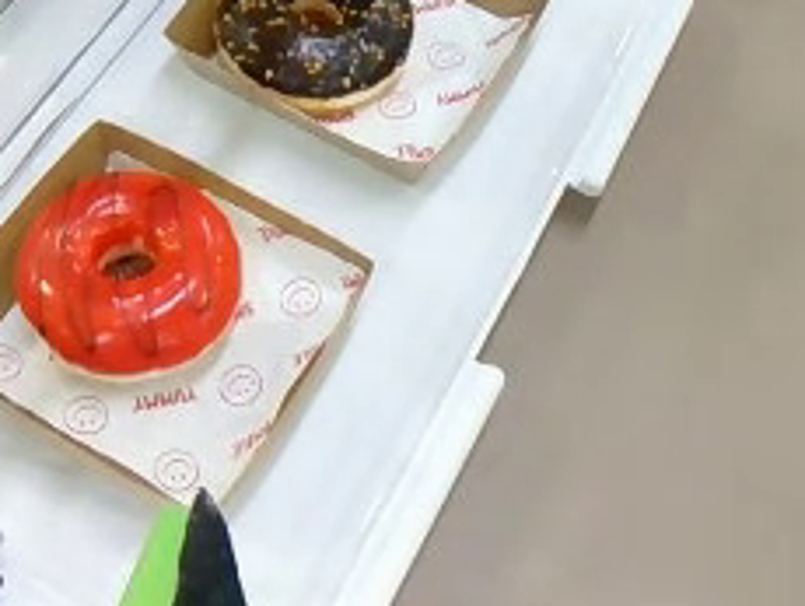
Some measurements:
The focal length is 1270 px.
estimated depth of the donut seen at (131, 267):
50.4 centimetres
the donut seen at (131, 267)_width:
9.3 centimetres
